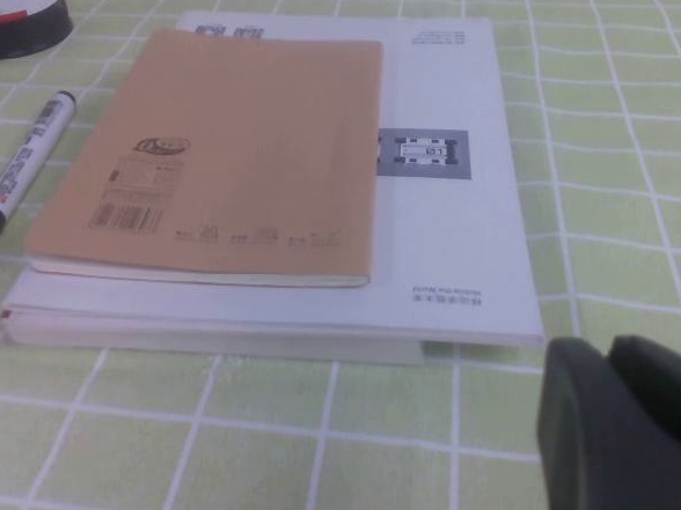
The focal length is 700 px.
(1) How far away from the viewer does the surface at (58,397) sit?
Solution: Maybe 272 millimetres.
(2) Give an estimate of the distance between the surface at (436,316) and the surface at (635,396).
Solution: Roughly 177 millimetres in a straight line.
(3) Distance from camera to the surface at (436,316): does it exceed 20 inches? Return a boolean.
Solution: false
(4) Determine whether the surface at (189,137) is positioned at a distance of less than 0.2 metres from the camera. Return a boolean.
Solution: false
